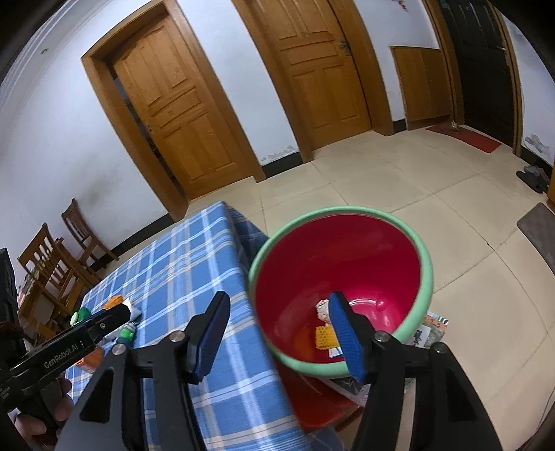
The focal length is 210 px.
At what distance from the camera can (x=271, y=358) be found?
18.1cm

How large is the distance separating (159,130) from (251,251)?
189.6 centimetres

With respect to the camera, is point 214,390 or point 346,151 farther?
point 346,151

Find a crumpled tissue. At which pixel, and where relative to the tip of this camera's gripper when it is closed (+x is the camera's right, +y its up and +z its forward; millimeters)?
(321,308), offset (89, -103, 293)

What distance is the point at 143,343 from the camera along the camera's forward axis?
241 millimetres

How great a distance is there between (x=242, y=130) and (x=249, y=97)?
0.277 meters

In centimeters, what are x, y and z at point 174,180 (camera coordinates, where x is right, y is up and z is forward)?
(-109.8, 65.1, 201.5)

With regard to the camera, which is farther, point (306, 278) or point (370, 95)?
point (370, 95)

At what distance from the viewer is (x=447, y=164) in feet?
3.546

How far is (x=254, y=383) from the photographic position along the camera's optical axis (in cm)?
16.0

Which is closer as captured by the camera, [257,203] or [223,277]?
[223,277]

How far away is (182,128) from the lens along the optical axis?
1629 millimetres

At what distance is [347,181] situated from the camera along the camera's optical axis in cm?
134.0

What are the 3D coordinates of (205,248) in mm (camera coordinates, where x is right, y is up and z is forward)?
(-125, -12, 350)

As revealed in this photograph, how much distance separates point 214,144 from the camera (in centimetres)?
176.6

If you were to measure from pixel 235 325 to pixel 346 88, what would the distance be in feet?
7.139

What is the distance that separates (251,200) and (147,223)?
1168 millimetres

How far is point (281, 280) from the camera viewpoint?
35.5cm
